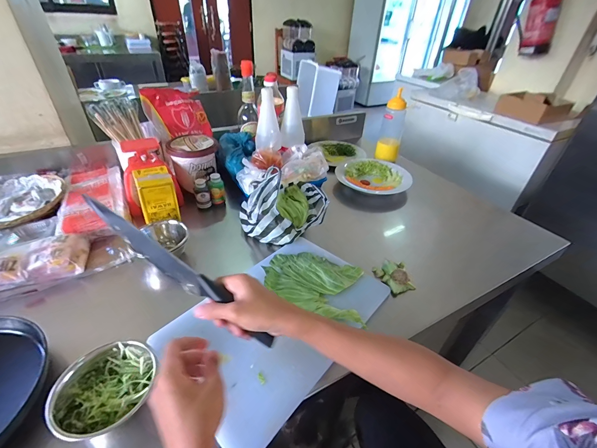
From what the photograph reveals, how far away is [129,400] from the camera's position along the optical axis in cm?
34.1

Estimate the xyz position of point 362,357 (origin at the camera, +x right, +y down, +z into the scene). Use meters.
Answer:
(0.075, 0.156, 0.330)

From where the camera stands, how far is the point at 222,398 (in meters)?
0.284

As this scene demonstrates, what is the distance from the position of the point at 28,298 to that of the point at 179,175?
390 millimetres

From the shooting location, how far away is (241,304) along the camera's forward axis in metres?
0.318

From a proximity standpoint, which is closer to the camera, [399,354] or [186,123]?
[399,354]

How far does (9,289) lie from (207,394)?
0.461 m

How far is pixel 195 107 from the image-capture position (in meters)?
0.832

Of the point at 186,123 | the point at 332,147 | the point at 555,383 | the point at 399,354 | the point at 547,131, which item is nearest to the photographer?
the point at 555,383

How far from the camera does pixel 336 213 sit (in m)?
0.832

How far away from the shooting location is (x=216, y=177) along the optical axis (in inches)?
27.56

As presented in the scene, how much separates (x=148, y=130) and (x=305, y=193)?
45.3 cm

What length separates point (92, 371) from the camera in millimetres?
372

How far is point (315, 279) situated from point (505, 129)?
1.625 metres

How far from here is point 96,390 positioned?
1.147ft

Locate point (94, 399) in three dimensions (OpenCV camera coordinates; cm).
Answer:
(-24.5, 21.1, 34.1)

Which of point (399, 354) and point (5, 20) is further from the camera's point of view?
point (5, 20)

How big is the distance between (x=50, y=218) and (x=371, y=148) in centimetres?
112.0

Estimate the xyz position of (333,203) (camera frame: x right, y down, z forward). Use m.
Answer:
(0.101, -0.061, 0.822)

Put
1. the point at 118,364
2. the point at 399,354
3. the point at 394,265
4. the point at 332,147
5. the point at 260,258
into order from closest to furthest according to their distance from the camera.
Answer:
the point at 399,354, the point at 118,364, the point at 394,265, the point at 260,258, the point at 332,147

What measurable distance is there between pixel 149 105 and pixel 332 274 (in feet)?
2.195

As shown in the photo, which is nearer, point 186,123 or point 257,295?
point 257,295

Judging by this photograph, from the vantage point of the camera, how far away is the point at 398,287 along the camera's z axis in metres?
0.523
